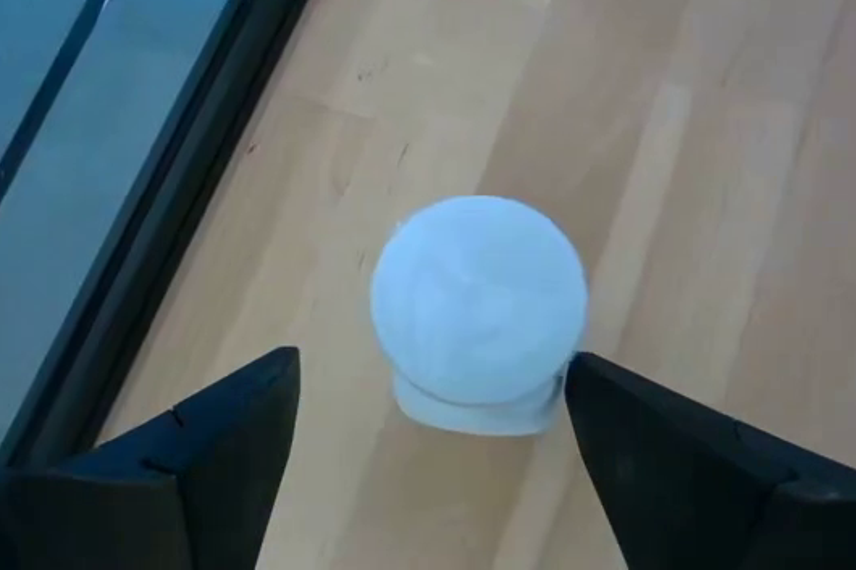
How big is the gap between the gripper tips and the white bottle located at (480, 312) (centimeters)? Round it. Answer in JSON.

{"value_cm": 2}

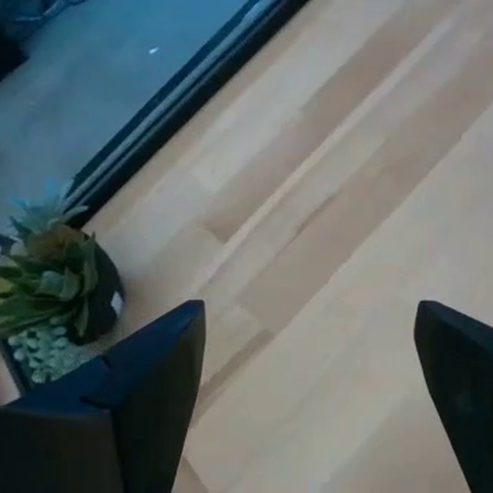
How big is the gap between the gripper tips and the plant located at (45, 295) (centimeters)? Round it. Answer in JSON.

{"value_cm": 26}

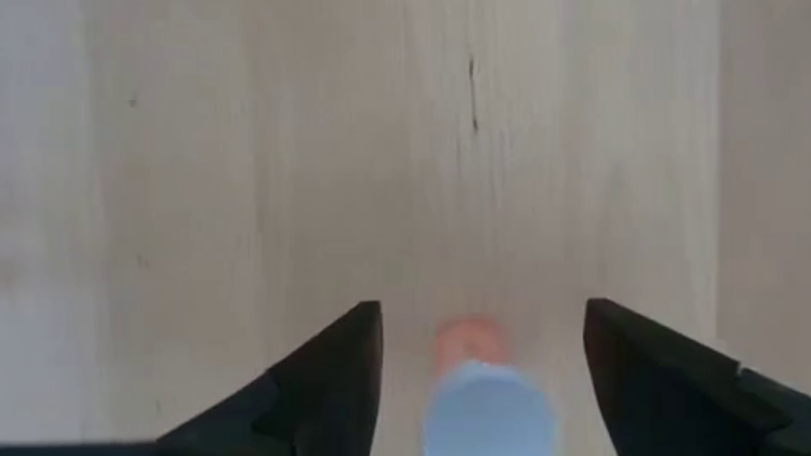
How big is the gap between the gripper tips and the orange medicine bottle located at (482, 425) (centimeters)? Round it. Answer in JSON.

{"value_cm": 2}

